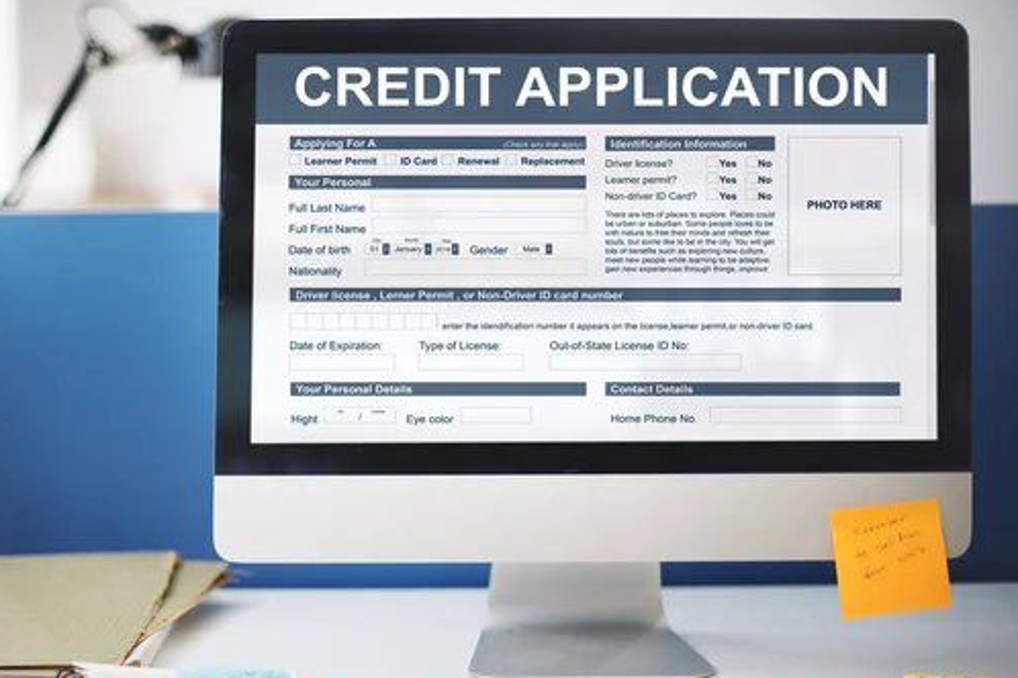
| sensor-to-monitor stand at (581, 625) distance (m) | 1.58 |
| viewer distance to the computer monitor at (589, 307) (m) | 1.51 |
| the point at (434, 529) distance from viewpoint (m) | 1.50 |
